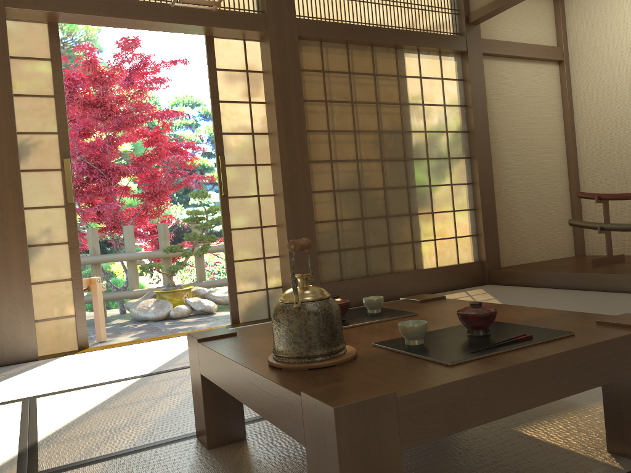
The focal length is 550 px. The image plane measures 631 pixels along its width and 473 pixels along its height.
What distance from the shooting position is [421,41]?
16.2 feet

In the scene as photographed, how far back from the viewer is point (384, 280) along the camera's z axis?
15.5 ft

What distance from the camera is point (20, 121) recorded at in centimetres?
361

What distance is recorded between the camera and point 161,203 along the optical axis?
763 cm

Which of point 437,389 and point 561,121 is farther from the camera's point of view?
point 561,121

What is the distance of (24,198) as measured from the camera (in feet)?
11.9

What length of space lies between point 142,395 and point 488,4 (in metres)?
4.44

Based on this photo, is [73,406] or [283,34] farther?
[283,34]

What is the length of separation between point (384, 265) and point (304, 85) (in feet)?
5.48

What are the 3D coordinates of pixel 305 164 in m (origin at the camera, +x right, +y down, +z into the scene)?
(-0.08, -0.57, 4.35)

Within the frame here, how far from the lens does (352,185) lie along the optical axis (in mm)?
4653

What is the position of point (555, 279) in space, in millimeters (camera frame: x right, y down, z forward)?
(1996, 356, 4545)

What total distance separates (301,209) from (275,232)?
305mm

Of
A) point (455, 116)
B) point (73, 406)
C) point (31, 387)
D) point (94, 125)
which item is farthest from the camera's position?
point (94, 125)

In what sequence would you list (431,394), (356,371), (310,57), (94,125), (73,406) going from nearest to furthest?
1. (431,394)
2. (356,371)
3. (73,406)
4. (310,57)
5. (94,125)

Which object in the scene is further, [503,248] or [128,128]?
[128,128]

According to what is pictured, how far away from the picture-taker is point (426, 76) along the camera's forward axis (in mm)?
5061

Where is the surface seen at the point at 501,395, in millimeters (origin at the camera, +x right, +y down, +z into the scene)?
(376, 321, 1105)

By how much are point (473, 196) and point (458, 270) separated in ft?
2.44

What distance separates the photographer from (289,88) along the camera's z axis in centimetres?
430

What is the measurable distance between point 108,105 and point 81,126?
0.96m

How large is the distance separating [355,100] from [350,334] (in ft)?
11.2

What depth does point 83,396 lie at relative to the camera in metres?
2.46
